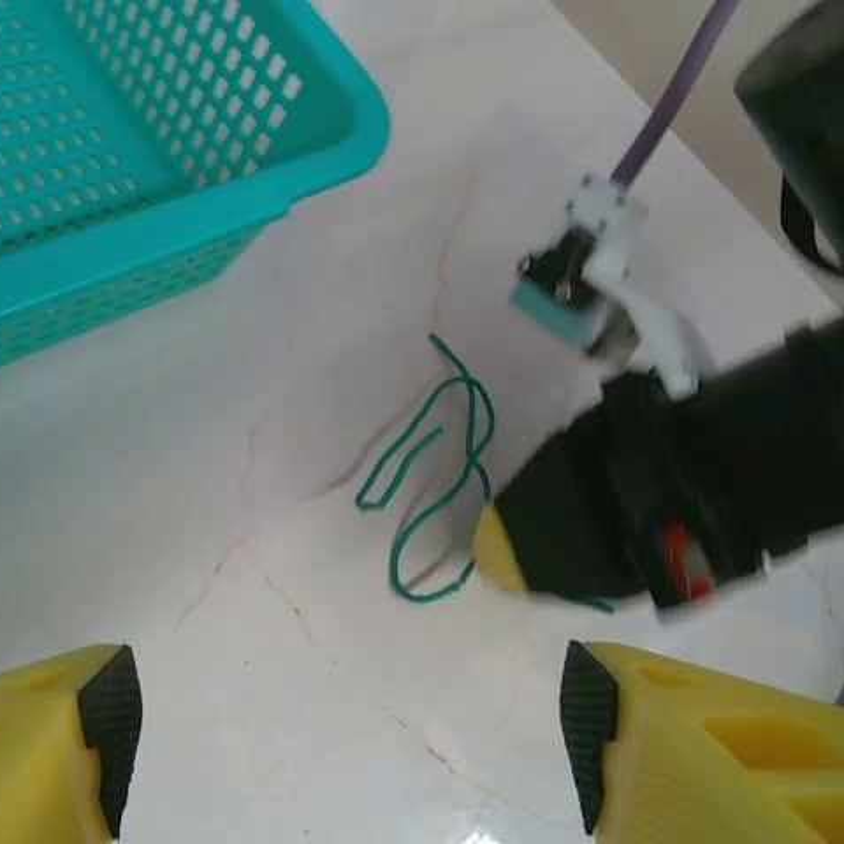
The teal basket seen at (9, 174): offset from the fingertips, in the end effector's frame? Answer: Left: 14.6 cm / up: 3.9 cm / forward: 24.3 cm.
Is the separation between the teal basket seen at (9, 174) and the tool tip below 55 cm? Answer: Yep.
